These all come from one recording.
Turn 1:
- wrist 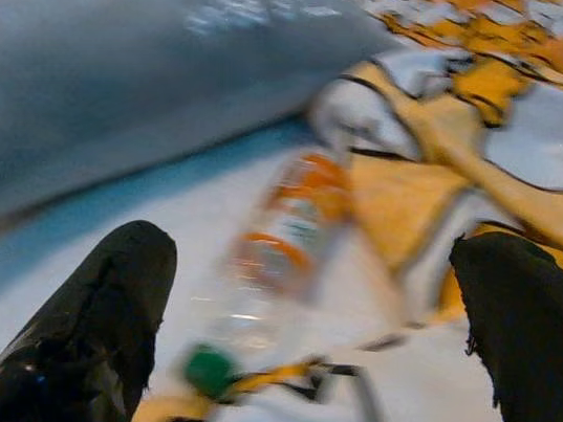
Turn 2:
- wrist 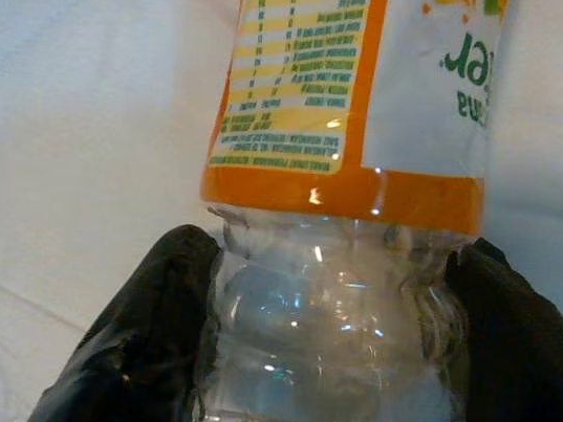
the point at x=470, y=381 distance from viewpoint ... 2.9 inches.
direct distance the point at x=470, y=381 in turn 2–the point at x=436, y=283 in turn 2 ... 0.7 inches.
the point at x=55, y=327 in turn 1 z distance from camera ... 2.5 inches.
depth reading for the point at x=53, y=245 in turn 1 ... 13.3 inches.
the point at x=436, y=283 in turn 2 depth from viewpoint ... 3.0 inches.
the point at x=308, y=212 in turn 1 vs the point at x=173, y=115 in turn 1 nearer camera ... The point at x=308, y=212 in turn 1.
